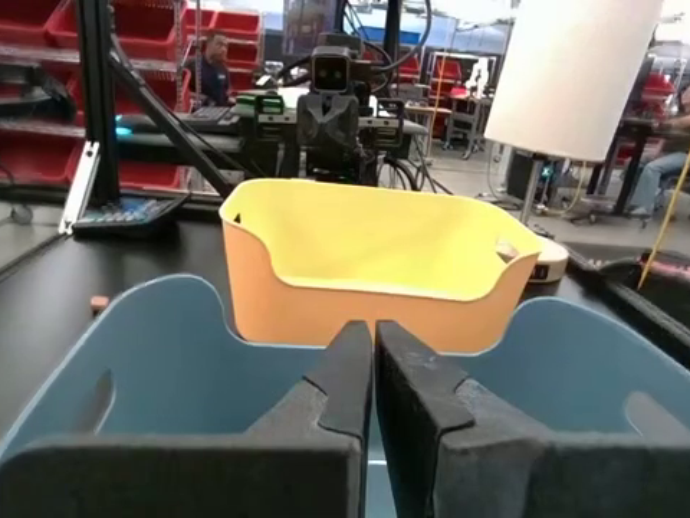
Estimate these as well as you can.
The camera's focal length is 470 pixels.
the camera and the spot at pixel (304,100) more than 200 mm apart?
Yes
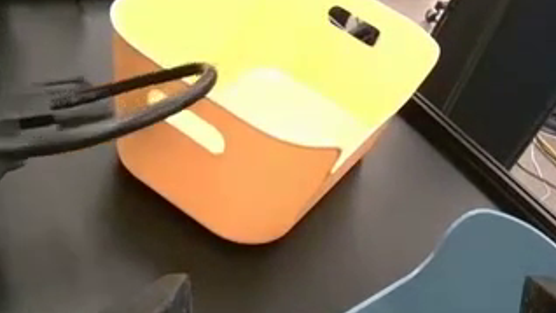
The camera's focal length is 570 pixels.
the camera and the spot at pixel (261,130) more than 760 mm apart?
No
